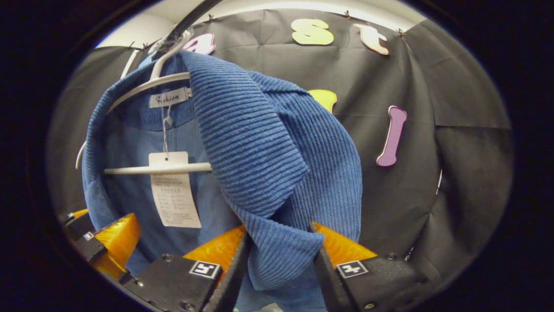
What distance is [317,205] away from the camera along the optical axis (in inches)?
4.82

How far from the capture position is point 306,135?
0.119 meters

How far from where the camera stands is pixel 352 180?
12.3cm

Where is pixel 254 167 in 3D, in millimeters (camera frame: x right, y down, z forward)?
(-13, 8, 92)

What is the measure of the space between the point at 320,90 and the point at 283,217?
0.580m

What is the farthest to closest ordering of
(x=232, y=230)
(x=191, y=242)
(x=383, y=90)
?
(x=383, y=90), (x=191, y=242), (x=232, y=230)

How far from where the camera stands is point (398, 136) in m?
0.577

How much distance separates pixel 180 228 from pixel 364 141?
0.667 metres

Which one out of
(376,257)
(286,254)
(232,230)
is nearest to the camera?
(376,257)

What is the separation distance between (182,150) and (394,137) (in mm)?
787

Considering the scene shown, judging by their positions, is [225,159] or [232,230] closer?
[225,159]

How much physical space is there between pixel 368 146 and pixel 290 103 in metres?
0.597

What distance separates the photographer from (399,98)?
21.51 inches

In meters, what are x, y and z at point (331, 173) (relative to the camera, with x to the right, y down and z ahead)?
(0.046, 0.016, 0.123)

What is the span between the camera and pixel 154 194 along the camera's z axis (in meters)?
0.129

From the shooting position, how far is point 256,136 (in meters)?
0.093

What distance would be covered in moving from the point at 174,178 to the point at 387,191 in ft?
2.740

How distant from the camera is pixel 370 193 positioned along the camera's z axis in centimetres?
62.1

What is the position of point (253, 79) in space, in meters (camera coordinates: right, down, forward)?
(-0.019, -0.071, 0.113)

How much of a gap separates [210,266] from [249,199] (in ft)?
0.178

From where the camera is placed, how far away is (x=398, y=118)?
561mm

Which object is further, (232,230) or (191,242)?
(191,242)

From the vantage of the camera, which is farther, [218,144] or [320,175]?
[320,175]
